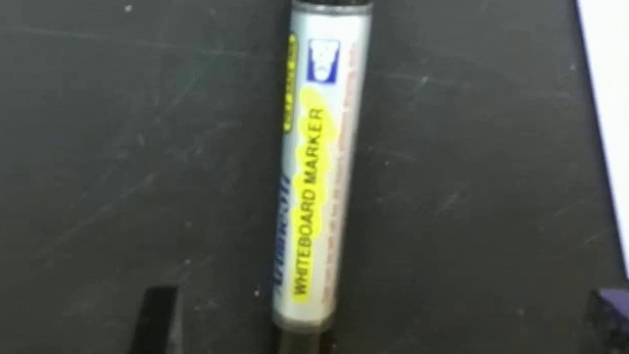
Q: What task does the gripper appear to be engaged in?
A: The gripper appears to be positioned over a marker, possibly in order to pick it up.
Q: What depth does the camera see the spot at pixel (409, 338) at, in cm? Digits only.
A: 23.1
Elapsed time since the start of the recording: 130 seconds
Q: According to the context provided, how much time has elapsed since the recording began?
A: The elapsed time since the start of the recording is 130 seconds.
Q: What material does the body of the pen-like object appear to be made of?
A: Possibly plastic or metal.
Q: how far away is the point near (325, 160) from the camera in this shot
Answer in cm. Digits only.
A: 18.8
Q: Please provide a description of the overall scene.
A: A whiteboard marker with a pale body and a yellow-highlighted label lies on a dark, scratched surface. A white item is partly visible along the right edge, and dark shapes that may be the gripper's fingers appear near the lower corners.
